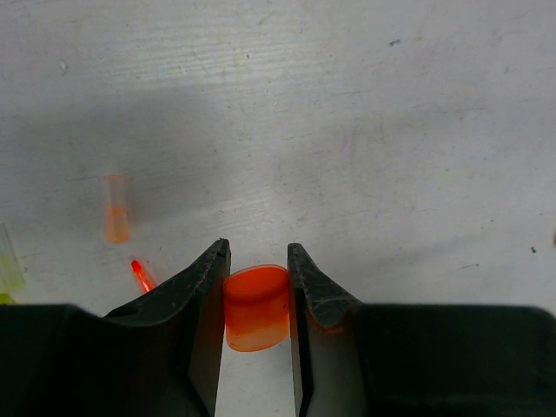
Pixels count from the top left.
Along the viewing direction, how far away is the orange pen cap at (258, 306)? 5.2 in
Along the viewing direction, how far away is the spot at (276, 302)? 5.3 in
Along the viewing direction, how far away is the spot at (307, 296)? 3.4 in
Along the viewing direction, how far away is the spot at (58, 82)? 7.0 in
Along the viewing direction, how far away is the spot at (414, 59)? 8.8 in
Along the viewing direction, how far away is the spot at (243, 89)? 8.0 in
